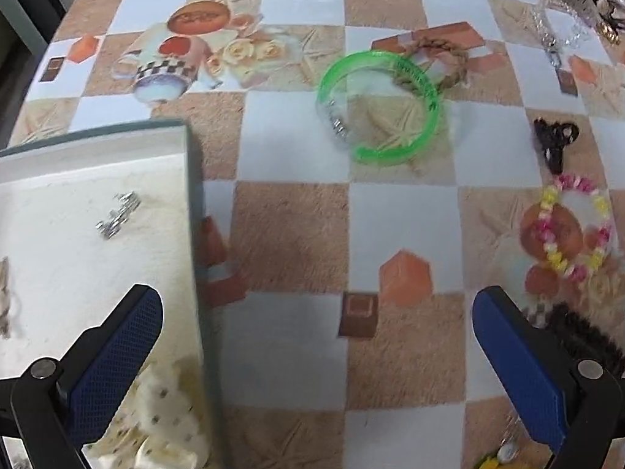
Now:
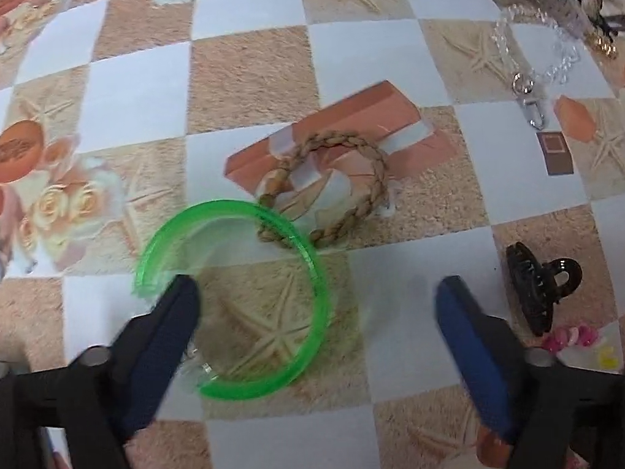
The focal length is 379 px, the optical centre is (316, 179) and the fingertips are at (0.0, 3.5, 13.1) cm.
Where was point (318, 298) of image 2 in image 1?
[431, 113]
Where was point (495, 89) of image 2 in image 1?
[530, 40]
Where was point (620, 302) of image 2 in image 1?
[609, 180]
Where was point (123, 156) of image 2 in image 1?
[300, 30]
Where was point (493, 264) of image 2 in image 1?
[526, 126]
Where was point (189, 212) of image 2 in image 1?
[358, 57]
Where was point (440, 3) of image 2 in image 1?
out of view
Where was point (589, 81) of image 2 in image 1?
[594, 51]
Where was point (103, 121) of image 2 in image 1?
[281, 9]
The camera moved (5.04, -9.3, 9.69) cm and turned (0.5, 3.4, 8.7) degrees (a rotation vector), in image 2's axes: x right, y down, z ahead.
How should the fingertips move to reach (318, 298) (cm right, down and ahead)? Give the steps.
Same point in image 1: (431, 113)
Lens distortion: small
Corrected for the turn = (431, 113) rotated by (-0.5, -3.4, -8.7) degrees = (396, 103)
Disparity in y = 103 - 298 = -195 px
Pixels from centre = 103 - 179 = -76 px
Depth = (focal length · move down - pixels from centre · move ahead) / disparity = (379 · (-9.3) - (-76) · 9.69) / (-195) = (-3524.7 - (-736.44)) / (-195) = -2788.26 / (-195) = 14.3 cm
Right of the camera = (x - centre x) · depth / focal length = (318 - 316) · 14.3 / 379 = 0.1 cm
Down from the camera = (y - centre y) · depth / focal length = (298 - 179) · 14.3 / 379 = 4.5 cm
Offset = (right, down, depth) - fingertips = (0.1, 4.5, 14.3) - (0.0, 3.5, 13.1) = (0.1, 1.0, 1.2) cm
Would closing now pinch that exact spot? maybe
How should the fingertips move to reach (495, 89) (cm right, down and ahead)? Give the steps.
Same point in image 1: (530, 40)
Lens distortion: too large to triangulate
Depth ≈ 18.7 cm
Right of the camera ≈ 9.8 cm
Down from the camera ≈ -4.9 cm
Offset = (right, down, depth) - fingertips = (9.8, -4.9, 18.7) - (0.0, 3.5, 13.1) = (9.8, -8.4, 5.6) cm
Would closing now pinch that exact spot? no
